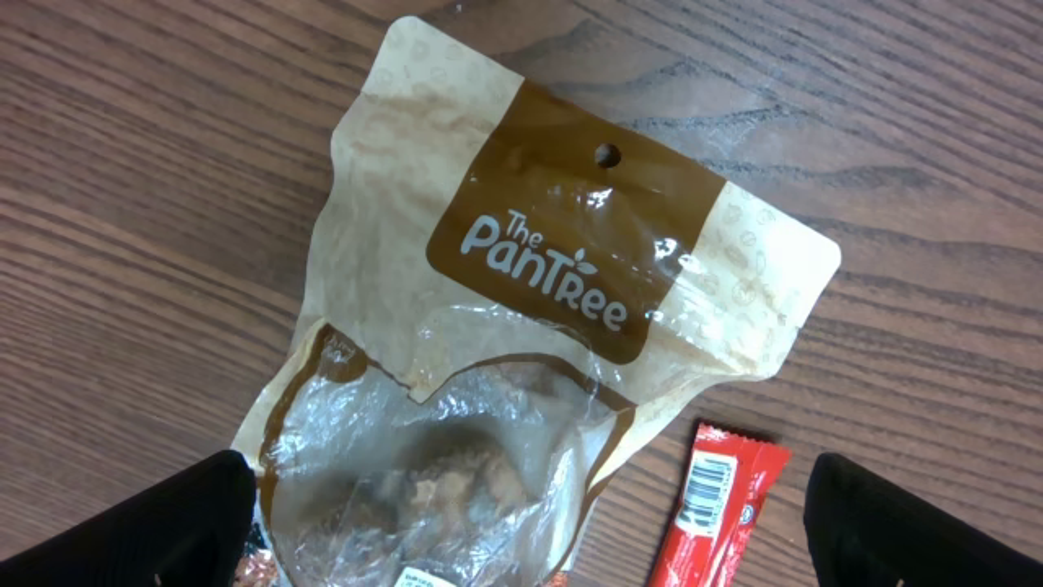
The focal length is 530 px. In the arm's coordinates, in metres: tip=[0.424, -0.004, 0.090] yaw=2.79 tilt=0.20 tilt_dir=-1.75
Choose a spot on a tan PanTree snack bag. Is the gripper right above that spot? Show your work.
Tan PanTree snack bag: pixel (556, 282)
Spot straight below the gripper: (527, 350)
Error right in the picture ≈ 0.007 m
Error up in the picture ≈ 0.021 m
Picture right, in the arm's axes = (cos(yaw), sin(yaw)) = (cos(2.79), sin(2.79)) = (-0.939, 0.344)
Picture up, in the arm's axes = (-sin(yaw), cos(yaw)) = (-0.344, -0.939)
Move = error right × picture right + error up × picture up = 0.007 × (-0.939, 0.344) + 0.021 × (-0.344, -0.939) = (-0.014, -0.017) m
Target = tip + move = (0.424, -0.004) + (-0.014, -0.017) = (0.410, -0.021) m
Length of the move = √((-0.014)² + (-0.017)²) = 0.022 m
Lined up (within 0.02 m)? 0.022 ≥ 0.02, so no
